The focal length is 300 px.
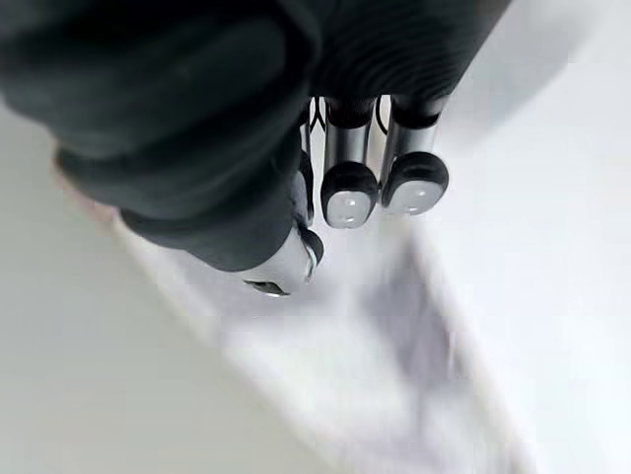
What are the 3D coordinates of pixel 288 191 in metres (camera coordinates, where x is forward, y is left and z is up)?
(0.072, 0.005, 0.014)

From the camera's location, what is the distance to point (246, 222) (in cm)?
6.3

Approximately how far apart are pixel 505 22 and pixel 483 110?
0.093 feet

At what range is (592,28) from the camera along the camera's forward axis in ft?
0.309

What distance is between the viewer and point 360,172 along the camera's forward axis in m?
0.109

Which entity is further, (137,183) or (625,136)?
(625,136)

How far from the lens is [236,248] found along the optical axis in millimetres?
71

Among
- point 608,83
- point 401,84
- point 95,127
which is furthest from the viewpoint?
point 608,83

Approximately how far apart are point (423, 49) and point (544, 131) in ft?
0.265

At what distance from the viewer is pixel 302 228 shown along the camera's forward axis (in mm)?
110

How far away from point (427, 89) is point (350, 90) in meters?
0.020

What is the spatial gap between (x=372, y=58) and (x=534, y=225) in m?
0.109

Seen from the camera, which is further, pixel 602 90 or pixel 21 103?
pixel 602 90

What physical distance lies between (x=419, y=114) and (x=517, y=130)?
0.165 feet

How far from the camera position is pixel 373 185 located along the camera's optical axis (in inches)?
4.23

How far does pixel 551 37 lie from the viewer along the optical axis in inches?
3.87

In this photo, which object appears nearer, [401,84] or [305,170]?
[401,84]

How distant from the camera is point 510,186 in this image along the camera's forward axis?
124 mm

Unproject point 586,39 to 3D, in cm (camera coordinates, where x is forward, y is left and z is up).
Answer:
(9.6, -9.2, 6.9)

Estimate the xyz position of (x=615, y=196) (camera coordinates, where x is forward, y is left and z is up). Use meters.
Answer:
(0.109, -0.114, 0.020)

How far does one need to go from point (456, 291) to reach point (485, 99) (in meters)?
0.095

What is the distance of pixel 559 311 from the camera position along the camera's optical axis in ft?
0.448

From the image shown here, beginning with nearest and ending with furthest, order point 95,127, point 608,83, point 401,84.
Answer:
point 95,127 → point 401,84 → point 608,83
